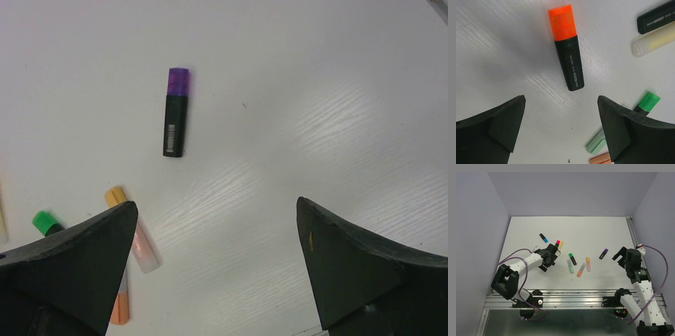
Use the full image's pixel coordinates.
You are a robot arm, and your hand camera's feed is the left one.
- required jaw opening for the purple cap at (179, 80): 2.5 cm
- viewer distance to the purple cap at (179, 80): 31.9 cm
